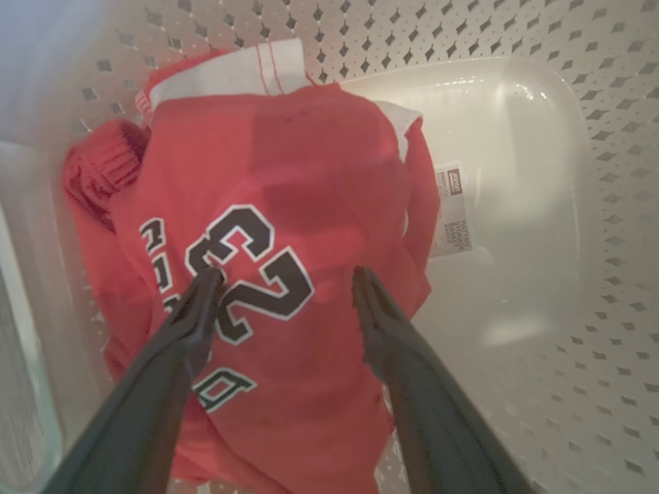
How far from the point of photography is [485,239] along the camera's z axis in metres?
0.236

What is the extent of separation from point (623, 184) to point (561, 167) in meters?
0.037

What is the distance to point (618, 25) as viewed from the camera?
0.132 m

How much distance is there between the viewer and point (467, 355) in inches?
9.46

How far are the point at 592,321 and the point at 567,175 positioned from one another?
0.285ft

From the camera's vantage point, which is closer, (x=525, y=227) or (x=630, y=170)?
(x=630, y=170)

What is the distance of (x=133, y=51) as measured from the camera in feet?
0.368

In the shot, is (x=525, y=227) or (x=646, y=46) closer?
(x=646, y=46)

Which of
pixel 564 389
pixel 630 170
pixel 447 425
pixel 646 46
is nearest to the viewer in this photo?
pixel 447 425

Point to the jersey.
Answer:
(271, 172)

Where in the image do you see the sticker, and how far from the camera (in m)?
(454, 219), 0.235 m

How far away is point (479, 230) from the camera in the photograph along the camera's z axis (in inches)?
9.27

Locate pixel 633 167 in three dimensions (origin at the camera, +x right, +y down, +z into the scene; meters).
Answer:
(0.147, -0.039, 0.169)

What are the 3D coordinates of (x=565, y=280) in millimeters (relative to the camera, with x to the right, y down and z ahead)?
(148, 21, 223)

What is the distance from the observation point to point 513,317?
0.239m

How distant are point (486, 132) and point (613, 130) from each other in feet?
0.219

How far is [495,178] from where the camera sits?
0.231 metres

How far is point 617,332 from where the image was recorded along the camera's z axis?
193 mm

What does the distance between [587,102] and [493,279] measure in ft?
0.380
